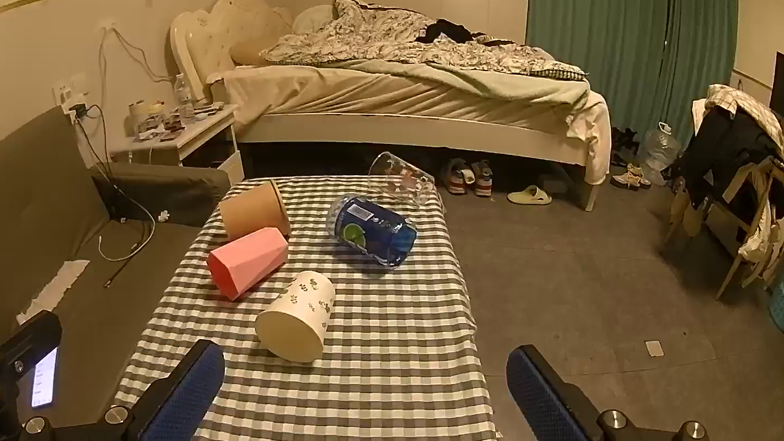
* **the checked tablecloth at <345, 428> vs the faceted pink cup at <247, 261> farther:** The faceted pink cup.
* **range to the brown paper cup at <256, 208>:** 443 mm.
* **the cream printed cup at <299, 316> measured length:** 96 mm.
